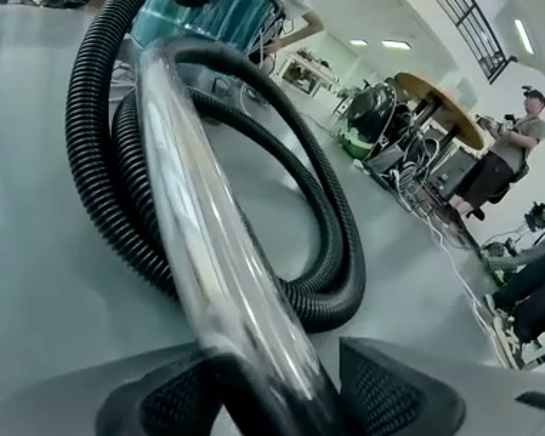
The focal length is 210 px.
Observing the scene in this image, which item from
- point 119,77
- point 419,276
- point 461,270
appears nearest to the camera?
point 119,77

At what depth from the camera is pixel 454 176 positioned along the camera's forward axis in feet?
9.578

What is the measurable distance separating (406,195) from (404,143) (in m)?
0.406

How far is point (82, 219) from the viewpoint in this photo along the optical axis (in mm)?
196

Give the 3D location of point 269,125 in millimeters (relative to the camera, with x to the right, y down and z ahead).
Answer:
(-12, -328, 736)

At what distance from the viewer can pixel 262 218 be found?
1.159 ft

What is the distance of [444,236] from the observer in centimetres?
126.1

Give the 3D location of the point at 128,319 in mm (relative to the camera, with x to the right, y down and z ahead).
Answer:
(-128, 87, 159)

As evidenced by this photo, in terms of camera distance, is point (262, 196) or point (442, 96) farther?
point (442, 96)

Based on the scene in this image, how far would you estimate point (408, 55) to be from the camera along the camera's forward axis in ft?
13.735

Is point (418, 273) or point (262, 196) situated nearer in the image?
point (262, 196)

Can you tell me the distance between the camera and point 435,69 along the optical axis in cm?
379.7

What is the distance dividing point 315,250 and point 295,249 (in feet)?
0.145

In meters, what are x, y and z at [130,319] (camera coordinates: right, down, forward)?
(-0.126, 0.087, 0.160)

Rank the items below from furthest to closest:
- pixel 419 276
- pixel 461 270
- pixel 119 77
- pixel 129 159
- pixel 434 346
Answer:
pixel 461 270 → pixel 419 276 → pixel 119 77 → pixel 434 346 → pixel 129 159

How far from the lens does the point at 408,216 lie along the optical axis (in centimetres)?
95.9

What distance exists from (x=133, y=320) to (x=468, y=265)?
5.923 ft

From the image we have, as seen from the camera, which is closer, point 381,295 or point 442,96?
point 381,295

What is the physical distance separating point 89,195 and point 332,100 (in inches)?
204.34

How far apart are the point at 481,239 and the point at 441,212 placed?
2093mm

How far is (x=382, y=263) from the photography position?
1.515 ft

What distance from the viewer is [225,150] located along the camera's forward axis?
0.454 m

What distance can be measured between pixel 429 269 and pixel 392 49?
6661 mm
